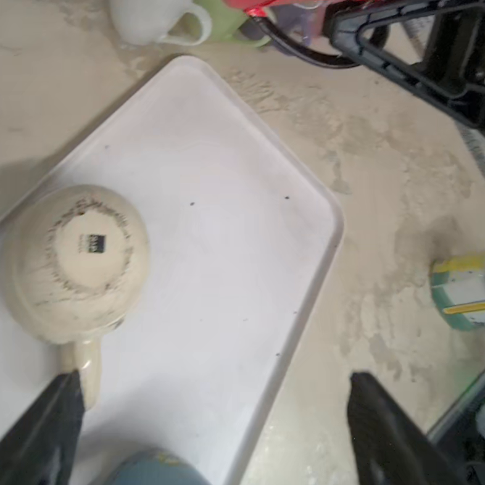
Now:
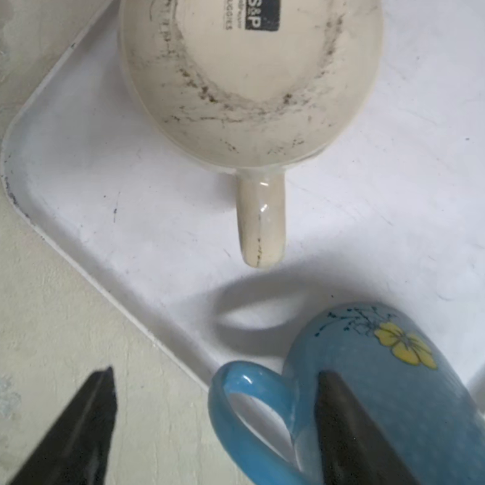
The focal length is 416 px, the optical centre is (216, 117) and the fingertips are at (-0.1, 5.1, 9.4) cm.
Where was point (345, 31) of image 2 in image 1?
[134, 252]
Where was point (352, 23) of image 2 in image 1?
[137, 249]
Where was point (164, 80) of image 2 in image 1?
[41, 279]
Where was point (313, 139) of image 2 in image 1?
[118, 310]
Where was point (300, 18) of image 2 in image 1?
[113, 247]
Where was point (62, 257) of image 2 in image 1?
out of view
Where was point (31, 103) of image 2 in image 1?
out of view
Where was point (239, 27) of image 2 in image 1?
[85, 251]
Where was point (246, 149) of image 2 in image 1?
[83, 317]
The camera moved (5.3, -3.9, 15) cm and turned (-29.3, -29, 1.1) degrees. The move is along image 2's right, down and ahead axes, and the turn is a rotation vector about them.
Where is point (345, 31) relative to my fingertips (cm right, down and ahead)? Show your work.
In image 1: (134, 252)
Lens distortion: small
Without the rotation = (134, 252) rotated by (29.3, 29, -1.1) degrees = (355, 29)
Disparity in x = 355 - 345 = 10 px
Pixels from centre = 355 - 216 = 139 px
Depth = (focal length · move right - pixels from centre · move ahead) / disparity = (416 · 5.3 - 139 · 15) / 10 = (2204.8 - 2085) / 10 = 119.8 / 10 = 12.0 cm
Right of the camera ≈ 3.8 cm
Down from the camera ≈ -2.3 cm
From the fingertips = (right, down, depth) - fingertips = (3.8, -2.3, 12.0) - (-0.1, 5.1, 9.4) = (3.9, -7.4, 2.6) cm
Between the fingers? no
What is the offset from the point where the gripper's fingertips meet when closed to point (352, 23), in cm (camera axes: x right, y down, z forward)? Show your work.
In image 1: (137, 249)
Lens distortion: small
Without the rotation = (137, 249) rotated by (29.3, 29, -1.1) degrees = (358, 26)
Disparity in x = 358 - 352 = 6 px, too small to triangulate
Depth by eye ≈ 12.5 cm
Right of the camera ≈ 4.1 cm
Down from the camera ≈ -2.6 cm
From the fingertips = (right, down, depth) - fingertips = (4.1, -2.6, 12.5) - (-0.1, 5.1, 9.4) = (4.2, -7.7, 3.1) cm
Between the fingers? no
